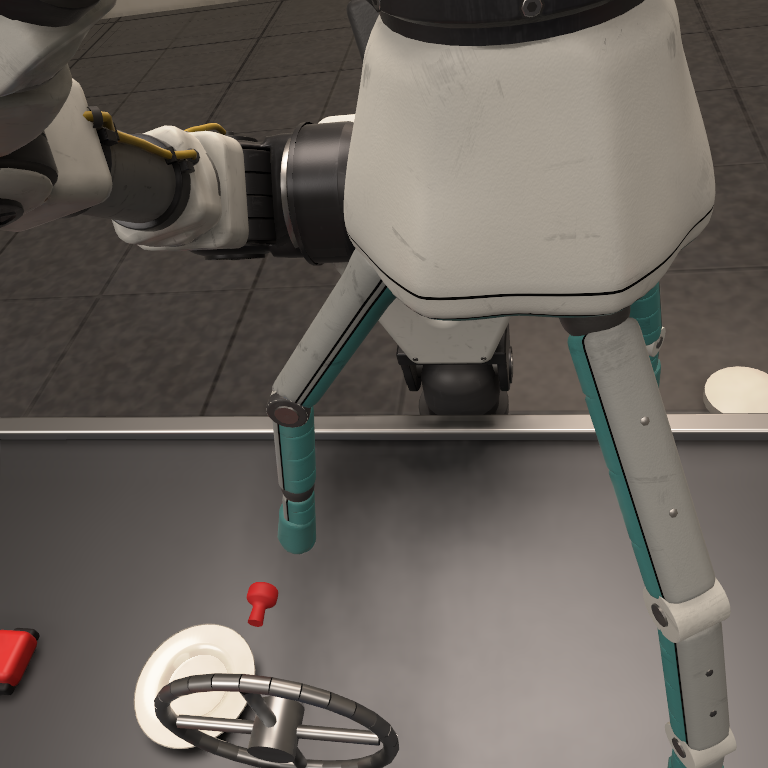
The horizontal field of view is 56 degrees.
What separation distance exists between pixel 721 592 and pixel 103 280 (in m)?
2.869

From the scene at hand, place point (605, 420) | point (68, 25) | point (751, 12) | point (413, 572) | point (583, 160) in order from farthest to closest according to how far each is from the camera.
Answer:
1. point (751, 12)
2. point (413, 572)
3. point (68, 25)
4. point (605, 420)
5. point (583, 160)

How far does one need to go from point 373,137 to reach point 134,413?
7.256 feet

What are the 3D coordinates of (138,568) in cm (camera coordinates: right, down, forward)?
(-27.6, 20.8, 82.0)

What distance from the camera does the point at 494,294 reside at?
0.494 ft

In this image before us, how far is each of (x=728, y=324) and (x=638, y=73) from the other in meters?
2.174

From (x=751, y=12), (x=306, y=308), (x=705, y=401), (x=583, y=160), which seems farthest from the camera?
(x=751, y=12)

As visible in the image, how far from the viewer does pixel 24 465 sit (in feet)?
3.157

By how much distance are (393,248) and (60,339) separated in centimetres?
264.8

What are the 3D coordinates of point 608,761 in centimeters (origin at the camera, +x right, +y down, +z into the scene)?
(18.8, 31.6, 60.9)

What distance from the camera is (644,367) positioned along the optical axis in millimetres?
159

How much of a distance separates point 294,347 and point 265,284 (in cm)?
37.8

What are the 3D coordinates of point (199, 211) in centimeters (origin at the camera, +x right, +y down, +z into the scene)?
(-14.8, -13.9, 58.5)

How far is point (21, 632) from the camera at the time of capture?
75.5 centimetres

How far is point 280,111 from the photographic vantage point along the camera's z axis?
11.683ft

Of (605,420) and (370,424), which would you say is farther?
(370,424)

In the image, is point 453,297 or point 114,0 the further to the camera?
point 114,0

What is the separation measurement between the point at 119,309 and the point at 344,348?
259.1 cm

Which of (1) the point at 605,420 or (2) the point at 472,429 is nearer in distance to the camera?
(1) the point at 605,420

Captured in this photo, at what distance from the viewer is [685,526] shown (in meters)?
0.164

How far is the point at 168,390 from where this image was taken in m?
2.270

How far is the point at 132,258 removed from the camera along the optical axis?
2.839 meters

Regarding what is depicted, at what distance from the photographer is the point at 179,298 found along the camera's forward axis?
260.3 cm
